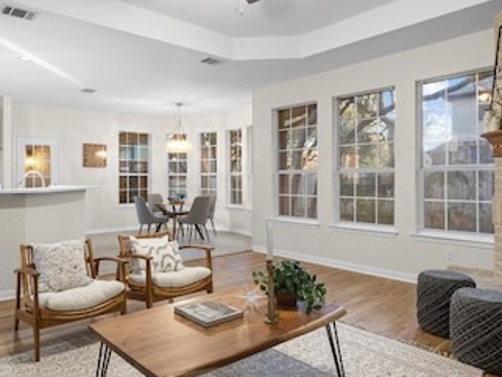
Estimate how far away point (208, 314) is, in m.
2.23
